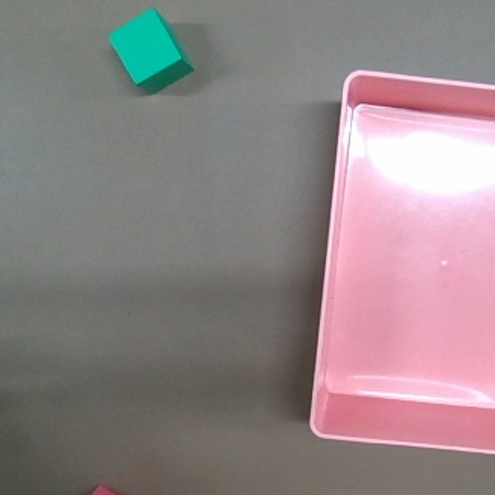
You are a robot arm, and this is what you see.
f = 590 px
**Question:** If you counted objects on each side of the photo's vertical midline, which side's count, left or right, would include the green cube at x=153, y=55?
**Answer:** left

**Question:** To get the green cube at x=153, y=55 more centred, should the arm rotate the camera a bit left?
**Answer:** yes

